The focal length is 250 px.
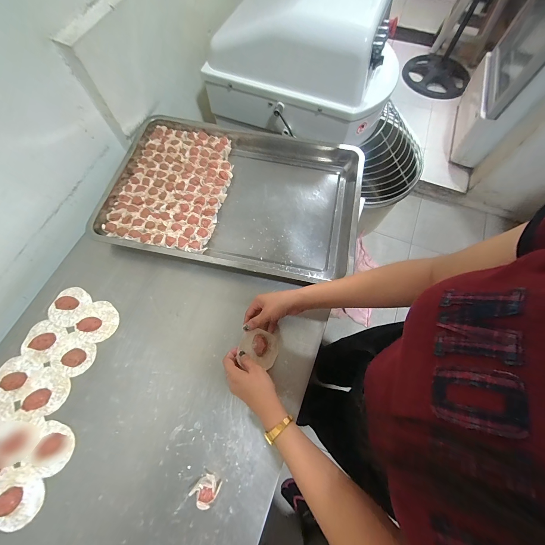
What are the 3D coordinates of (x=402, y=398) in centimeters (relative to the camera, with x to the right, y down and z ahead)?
(11.0, 10.6, 20.8)

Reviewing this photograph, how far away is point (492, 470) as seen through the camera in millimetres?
140

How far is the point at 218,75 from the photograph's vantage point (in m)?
0.680

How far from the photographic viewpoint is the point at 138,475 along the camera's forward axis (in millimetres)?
423

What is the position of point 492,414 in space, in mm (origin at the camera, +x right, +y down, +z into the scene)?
(134, 86, 150)

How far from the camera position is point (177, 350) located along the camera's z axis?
49.7 centimetres

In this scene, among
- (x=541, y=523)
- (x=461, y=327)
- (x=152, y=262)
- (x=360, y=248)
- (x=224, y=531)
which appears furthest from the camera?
(x=360, y=248)

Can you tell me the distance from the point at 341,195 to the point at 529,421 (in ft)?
1.867

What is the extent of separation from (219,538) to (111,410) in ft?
0.920

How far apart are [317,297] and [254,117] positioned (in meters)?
0.635

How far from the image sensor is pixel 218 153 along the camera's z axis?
25.23 inches

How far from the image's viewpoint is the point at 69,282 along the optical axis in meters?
0.542

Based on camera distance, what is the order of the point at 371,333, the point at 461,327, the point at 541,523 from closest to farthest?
1. the point at 541,523
2. the point at 461,327
3. the point at 371,333

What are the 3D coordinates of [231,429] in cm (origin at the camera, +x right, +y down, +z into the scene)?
(-7.5, 28.5, 44.8)

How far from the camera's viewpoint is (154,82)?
2.170 feet

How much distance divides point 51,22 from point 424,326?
782 mm

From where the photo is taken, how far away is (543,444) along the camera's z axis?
0.427 feet

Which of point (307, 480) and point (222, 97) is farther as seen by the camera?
point (222, 97)

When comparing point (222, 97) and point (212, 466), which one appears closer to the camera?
point (212, 466)

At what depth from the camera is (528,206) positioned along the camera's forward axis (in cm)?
136.1

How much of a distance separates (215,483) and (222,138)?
741 mm

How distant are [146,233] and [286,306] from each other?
36.4 cm
